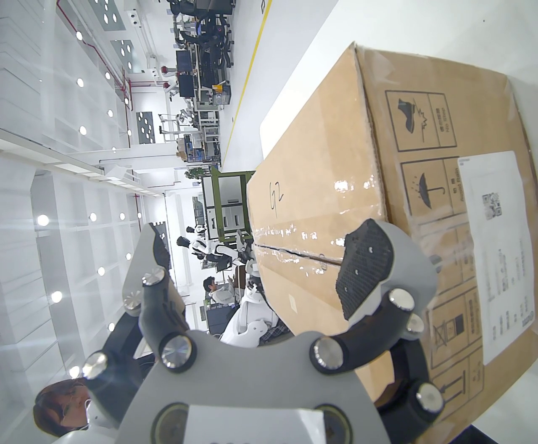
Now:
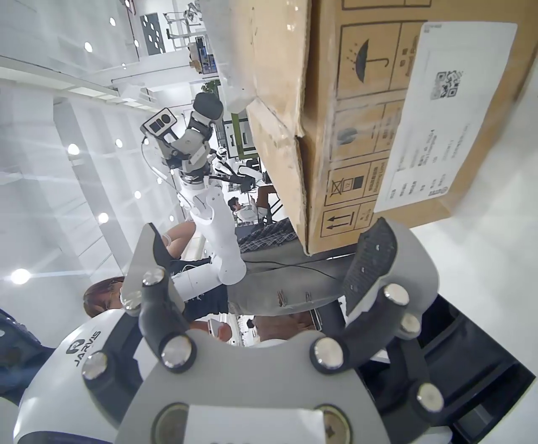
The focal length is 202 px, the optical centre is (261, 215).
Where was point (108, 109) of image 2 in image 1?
[90, 184]
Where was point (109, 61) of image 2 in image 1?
[100, 144]
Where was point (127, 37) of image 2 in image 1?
[122, 127]
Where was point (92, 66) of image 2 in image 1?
[83, 146]
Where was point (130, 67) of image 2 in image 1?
[120, 151]
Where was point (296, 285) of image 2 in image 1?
hidden
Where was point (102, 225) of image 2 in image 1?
[53, 306]
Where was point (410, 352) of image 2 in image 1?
on the gripper
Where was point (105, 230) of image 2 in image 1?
[55, 312]
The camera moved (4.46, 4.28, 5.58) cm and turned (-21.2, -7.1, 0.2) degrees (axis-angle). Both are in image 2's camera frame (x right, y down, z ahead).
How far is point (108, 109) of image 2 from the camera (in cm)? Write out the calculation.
In image 1: (90, 184)
Lens distortion: too large to triangulate
Depth: about 483.3 cm
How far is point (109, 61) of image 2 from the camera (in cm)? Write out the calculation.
In image 1: (100, 144)
Lens distortion: too large to triangulate
Depth: about 457.1 cm
